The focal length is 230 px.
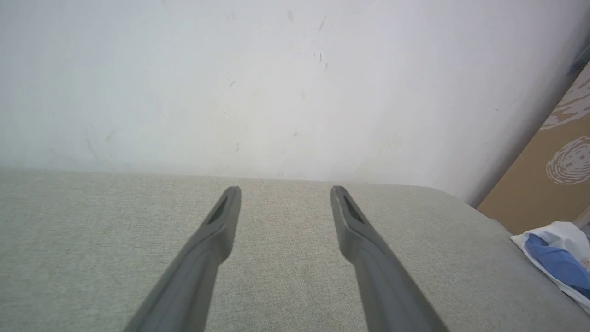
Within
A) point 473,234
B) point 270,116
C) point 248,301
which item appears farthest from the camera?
point 270,116

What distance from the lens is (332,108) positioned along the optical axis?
52.4 cm

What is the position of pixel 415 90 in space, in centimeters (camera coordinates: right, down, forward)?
(31.1, -17.7, 57.7)

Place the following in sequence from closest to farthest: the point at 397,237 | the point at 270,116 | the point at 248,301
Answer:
the point at 248,301 < the point at 397,237 < the point at 270,116

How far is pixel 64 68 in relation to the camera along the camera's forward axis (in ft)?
1.079

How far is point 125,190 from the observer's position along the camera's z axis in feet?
0.919

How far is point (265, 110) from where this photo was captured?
473 millimetres

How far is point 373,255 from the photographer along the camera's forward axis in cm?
6.6

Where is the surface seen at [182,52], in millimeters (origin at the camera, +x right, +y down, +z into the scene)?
(-184, -177, 371)

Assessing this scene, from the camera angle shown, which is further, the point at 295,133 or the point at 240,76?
the point at 295,133

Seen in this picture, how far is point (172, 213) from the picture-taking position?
0.257 m

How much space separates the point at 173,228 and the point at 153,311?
0.213 m

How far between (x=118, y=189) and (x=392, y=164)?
0.671 metres

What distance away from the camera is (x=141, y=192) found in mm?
283

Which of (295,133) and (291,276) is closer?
(291,276)

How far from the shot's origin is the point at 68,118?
0.364m

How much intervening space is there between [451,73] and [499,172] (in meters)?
0.687

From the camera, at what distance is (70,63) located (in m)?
0.328

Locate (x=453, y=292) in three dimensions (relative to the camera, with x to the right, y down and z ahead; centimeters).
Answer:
(17.6, 14.6, 24.2)

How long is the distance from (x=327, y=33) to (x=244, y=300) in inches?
17.53

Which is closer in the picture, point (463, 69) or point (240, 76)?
point (240, 76)

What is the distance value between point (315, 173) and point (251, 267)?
0.413m

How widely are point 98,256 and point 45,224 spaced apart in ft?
0.246
